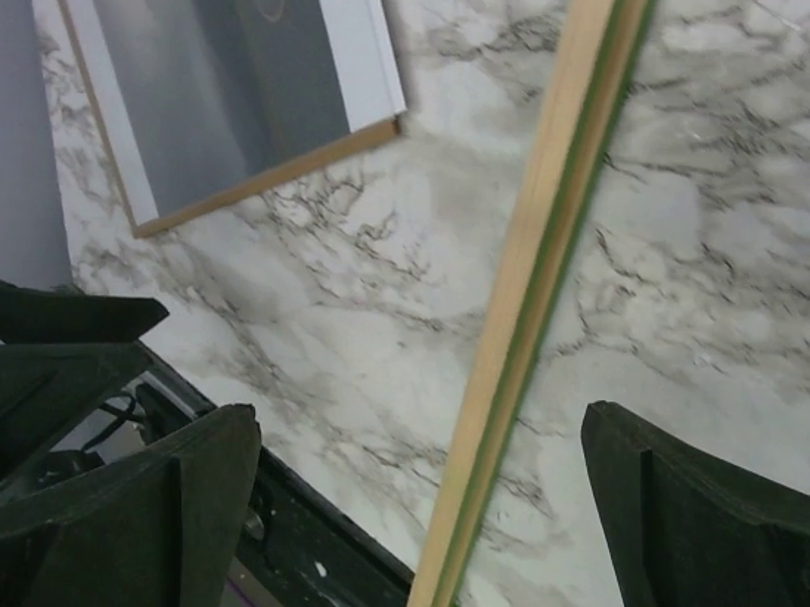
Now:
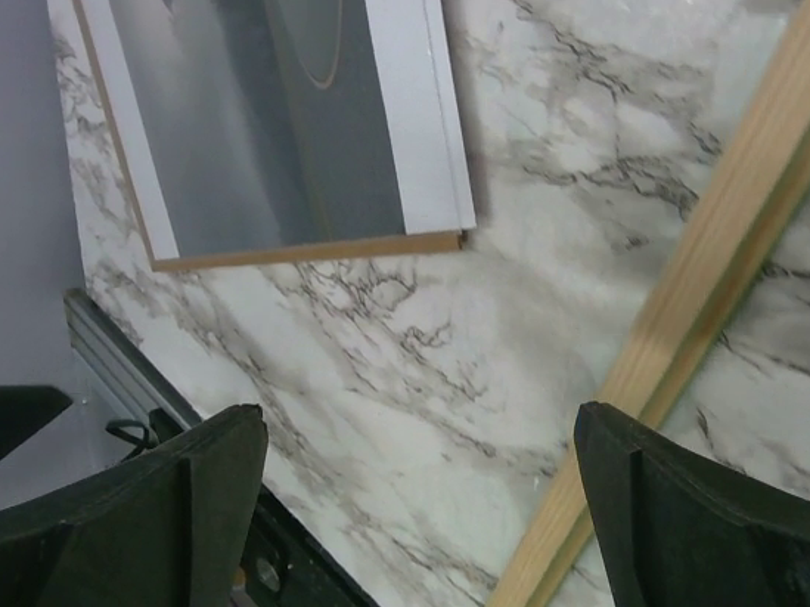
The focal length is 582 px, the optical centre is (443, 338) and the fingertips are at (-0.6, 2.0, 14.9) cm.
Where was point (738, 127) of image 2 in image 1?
out of view
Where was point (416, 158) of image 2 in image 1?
[354, 62]
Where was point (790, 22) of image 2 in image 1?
out of view
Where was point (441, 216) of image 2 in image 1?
[377, 107]
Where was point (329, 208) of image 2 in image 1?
[286, 129]
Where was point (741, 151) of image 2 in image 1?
out of view
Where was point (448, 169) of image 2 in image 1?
[380, 64]
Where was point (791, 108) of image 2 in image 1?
out of view
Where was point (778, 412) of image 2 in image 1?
[656, 213]
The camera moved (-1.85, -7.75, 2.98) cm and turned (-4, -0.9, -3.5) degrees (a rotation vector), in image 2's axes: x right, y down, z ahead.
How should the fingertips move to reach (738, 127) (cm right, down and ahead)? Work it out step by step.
Match in image 1: out of view, so can't triangulate
Depth ≈ 14.2 cm
Right of the camera = (x − centre x) × depth / focal length = (738 − 443) × 14.2 / 582 = 7.2 cm
Down from the camera = (y − centre y) × depth / focal length = (127 − 338) × 14.2 / 582 = -5.1 cm
From the fingertips = (right, down, depth) − fingertips = (7.2, -5.1, 14.2) − (-0.6, 2.0, 14.9) = (7.8, -7.1, -0.7) cm
If I closed now, would that point be between the fingertips? no
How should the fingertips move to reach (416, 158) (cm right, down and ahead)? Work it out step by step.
Match in image 1: (354, 62)
Lens distortion: small
Without the rotation = (354, 62) rotated by (4, 0.9, 3.5) degrees = (379, 6)
Disparity in y = 6 − 158 = -152 px
Pixels from centre = 6 − 338 = -332 px
Depth = (focal length × move down − pixels from centre × move ahead) / disparity = (582 × (-7.75) − (-332) × 2.98) / (-152) = (-4510.5 − (-989.36)) / (-152) = -3521.14 / (-152) = 23.2 cm
Right of the camera = (x − centre x) × depth / focal length = (416 − 443) × 23.2 / 582 = -1.1 cm
Down from the camera = (y − centre y) × depth / focal length = (158 − 338) × 23.2 / 582 = -7.2 cm
From the fingertips = (right, down, depth) − fingertips = (-1.1, -7.2, 23.2) − (-0.6, 2.0, 14.9) = (-0.5, -9.2, 8.3) cm
If I closed now, would that point be between the fingertips? no
